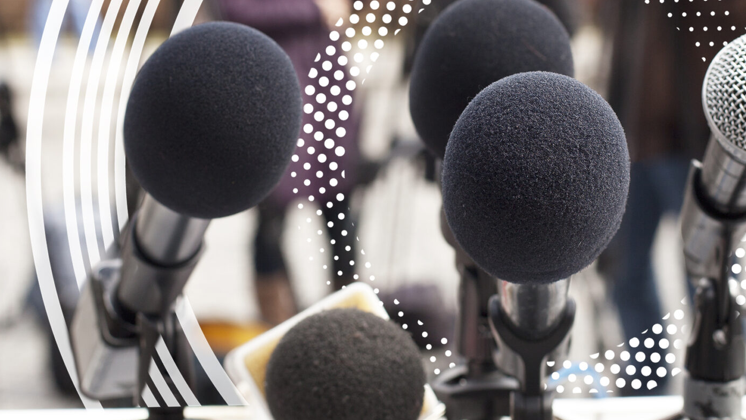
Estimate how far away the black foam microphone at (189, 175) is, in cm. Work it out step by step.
Opposite edges: (232, 23), (137, 403)
Actual size parallel to the image plane ~ 21.8 cm
Apparent size = sqrt((232 - 137)**2 + (403 - 23)**2) = 392 px
Focal length ~ 1230 px
Depth = focal length * actual size / apparent size = 1230 * 21.8 / 392 = 68.4 cm
